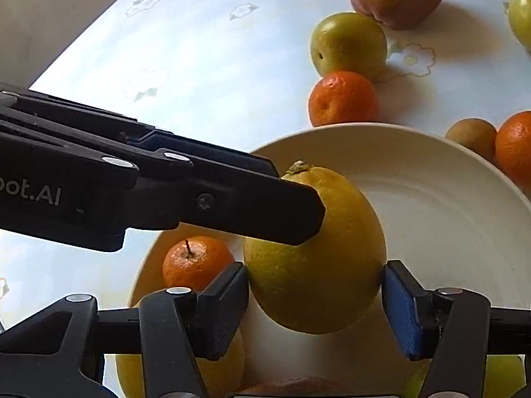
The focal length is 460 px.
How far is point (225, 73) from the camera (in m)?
0.334
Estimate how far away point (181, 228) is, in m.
0.228
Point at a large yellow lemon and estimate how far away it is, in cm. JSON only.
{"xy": [320, 285], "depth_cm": 13.7}
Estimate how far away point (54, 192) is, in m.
0.081
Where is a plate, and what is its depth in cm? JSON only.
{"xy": [457, 221], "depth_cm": 20.6}
